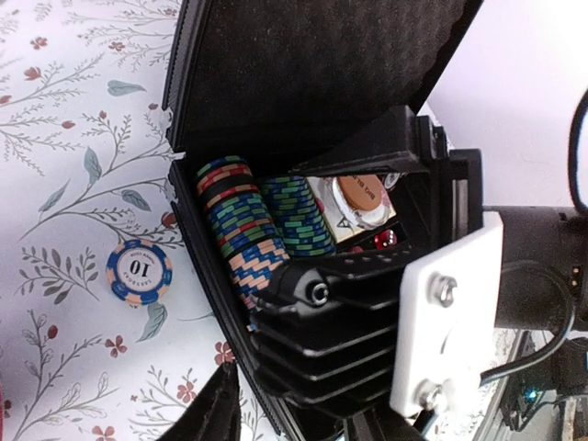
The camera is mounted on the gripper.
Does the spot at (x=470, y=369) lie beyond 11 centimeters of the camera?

No.

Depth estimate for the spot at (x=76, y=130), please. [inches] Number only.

7.1

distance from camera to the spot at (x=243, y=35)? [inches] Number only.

6.1

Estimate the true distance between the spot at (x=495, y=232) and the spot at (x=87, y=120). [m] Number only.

0.244

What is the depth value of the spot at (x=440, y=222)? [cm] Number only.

11.3

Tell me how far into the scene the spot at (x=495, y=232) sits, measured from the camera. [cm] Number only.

7.4

